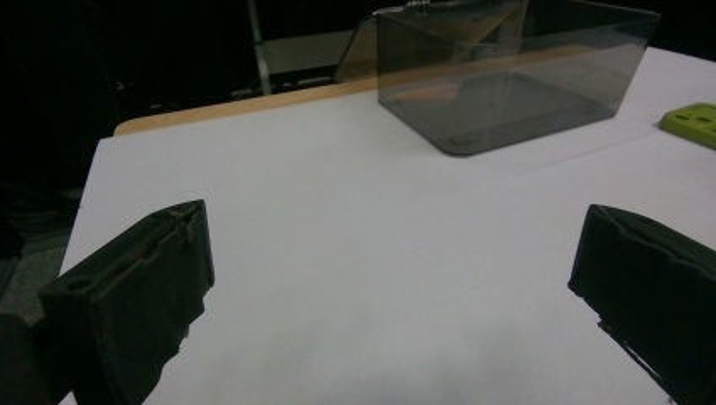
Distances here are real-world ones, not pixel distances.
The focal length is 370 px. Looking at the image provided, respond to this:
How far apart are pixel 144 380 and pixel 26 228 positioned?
1.54 metres

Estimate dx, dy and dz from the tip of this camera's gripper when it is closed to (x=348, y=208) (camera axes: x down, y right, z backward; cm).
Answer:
(-0.2, -1.7, -16.3)

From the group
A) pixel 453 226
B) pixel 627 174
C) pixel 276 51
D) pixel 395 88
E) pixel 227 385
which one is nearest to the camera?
pixel 227 385

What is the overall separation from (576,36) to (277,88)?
161.4 centimetres

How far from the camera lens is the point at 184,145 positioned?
0.36 metres

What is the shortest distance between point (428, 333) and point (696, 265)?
14.1cm

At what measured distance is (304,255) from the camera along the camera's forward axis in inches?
9.31

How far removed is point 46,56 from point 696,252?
1.44 metres

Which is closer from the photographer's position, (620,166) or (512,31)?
(620,166)

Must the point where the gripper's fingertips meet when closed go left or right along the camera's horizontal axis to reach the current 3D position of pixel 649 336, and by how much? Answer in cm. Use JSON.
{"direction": "right", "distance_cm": 4.6}

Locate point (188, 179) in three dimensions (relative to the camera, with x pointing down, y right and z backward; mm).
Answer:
(-19, -143, -311)

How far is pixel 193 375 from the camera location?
0.571ft

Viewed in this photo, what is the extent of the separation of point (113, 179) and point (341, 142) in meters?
0.20

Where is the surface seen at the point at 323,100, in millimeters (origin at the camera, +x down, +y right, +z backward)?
(-123, -40, -444)

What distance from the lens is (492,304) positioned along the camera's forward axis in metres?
0.20

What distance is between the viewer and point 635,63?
13.91 inches

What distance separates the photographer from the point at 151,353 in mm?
65

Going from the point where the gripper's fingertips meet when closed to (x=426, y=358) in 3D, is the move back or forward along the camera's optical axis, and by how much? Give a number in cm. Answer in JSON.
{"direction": "forward", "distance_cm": 6.6}

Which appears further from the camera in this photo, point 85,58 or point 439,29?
point 85,58

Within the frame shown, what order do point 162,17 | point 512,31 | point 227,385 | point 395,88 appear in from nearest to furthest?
point 227,385 < point 395,88 < point 512,31 < point 162,17

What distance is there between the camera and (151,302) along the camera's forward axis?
6.5 cm

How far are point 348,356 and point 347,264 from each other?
0.204 feet

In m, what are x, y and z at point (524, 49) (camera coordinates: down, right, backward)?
(-0.119, 0.132, -0.285)

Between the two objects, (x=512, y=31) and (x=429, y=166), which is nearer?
(x=429, y=166)

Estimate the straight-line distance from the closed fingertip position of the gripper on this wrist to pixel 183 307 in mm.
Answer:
62

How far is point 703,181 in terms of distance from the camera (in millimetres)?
292

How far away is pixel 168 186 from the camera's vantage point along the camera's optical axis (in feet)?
1.00
